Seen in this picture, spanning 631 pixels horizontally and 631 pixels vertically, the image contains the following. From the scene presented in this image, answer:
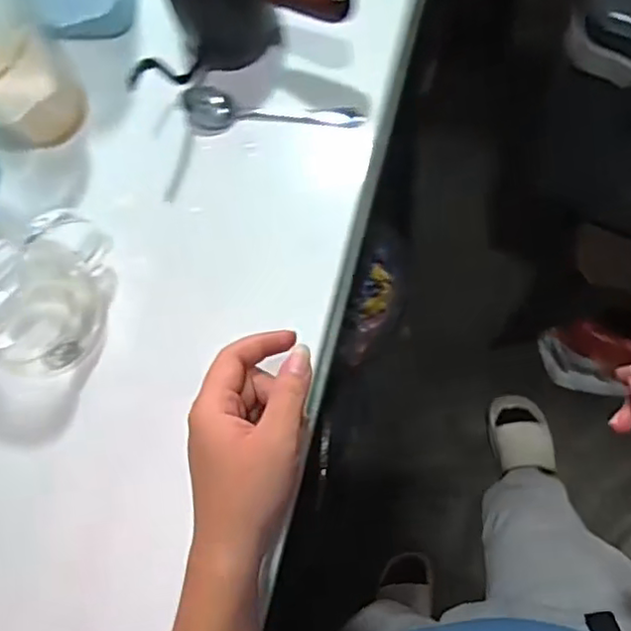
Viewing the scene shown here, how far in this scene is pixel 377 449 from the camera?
4.815ft

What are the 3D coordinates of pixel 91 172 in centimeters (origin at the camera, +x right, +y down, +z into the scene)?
(-18.4, -11.0, 54.4)

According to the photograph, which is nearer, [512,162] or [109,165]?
[109,165]

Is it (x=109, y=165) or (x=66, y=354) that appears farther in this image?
(x=109, y=165)

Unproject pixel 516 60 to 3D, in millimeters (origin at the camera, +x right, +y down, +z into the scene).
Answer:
(382, -464, 1307)

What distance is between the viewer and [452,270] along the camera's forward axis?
4.722ft

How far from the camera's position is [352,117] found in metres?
0.517

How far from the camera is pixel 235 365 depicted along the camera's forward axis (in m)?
0.370

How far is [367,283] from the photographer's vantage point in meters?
1.078

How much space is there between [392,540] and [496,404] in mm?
414

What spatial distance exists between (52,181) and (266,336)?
26.8 cm

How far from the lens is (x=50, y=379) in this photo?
1.663 feet

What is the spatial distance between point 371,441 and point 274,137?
105.6 cm

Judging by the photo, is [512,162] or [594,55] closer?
[594,55]

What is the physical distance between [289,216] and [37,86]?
0.682 feet

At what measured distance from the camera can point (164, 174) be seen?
54.0 cm

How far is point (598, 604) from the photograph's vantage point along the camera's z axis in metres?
0.538

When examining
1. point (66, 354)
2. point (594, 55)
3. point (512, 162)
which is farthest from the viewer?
point (512, 162)

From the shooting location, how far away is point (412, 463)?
1.454 metres

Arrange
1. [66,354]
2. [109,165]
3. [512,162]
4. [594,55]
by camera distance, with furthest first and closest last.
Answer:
[512,162] → [594,55] → [109,165] → [66,354]

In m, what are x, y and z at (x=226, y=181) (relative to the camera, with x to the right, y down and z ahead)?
(-0.073, -0.102, 0.543)

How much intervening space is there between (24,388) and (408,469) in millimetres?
1101

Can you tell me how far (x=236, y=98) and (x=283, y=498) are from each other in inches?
13.07
